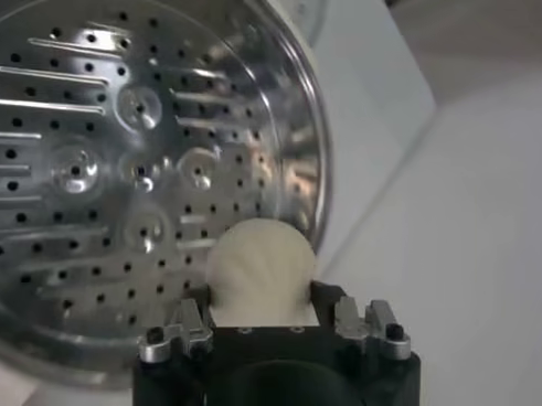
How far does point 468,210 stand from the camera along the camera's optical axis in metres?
0.55

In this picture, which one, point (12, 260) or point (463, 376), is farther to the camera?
point (463, 376)

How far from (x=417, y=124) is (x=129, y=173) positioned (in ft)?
2.00

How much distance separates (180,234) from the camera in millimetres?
322

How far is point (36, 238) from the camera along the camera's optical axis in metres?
0.26

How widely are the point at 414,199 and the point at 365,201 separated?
0.08 metres

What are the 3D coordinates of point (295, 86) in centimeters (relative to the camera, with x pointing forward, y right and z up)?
(31.7, 2.0, 10.0)

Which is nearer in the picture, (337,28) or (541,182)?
(541,182)

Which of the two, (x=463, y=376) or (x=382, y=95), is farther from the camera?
(x=382, y=95)

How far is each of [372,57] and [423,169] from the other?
217mm

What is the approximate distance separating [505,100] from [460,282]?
38.7 centimetres

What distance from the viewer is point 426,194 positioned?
619 millimetres

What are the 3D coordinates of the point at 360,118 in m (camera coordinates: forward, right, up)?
(0.646, 0.154, 0.146)

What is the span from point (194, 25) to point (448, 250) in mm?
434

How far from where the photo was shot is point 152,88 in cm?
30.6

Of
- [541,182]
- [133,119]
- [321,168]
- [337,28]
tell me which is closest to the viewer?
[133,119]

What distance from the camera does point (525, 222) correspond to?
1.603ft

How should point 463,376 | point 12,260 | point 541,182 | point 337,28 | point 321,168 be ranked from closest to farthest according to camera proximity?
1. point 12,260
2. point 321,168
3. point 463,376
4. point 541,182
5. point 337,28

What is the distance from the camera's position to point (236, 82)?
343 millimetres

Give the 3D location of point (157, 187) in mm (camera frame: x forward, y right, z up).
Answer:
(308, -98, 14)

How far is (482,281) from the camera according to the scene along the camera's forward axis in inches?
18.24

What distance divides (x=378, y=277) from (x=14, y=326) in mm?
461

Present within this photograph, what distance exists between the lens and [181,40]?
0.32 m
